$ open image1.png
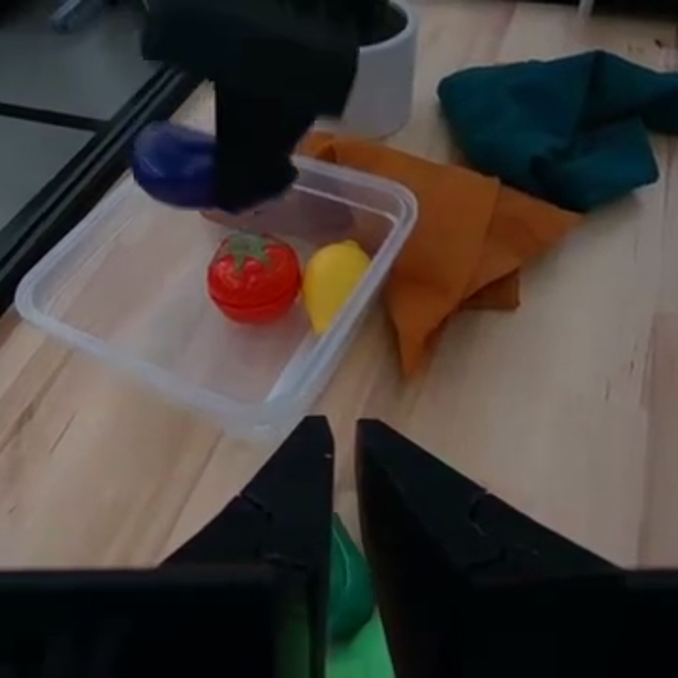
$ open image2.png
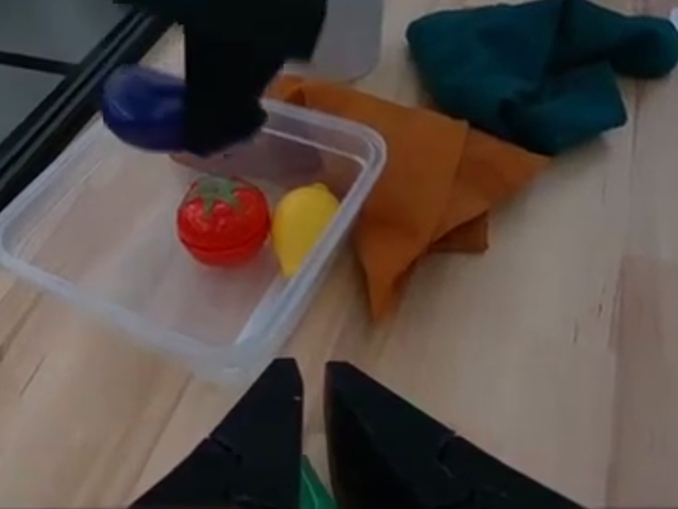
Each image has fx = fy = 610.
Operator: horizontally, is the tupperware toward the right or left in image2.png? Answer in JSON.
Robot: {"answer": "left"}
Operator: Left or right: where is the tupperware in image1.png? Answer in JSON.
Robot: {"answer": "left"}
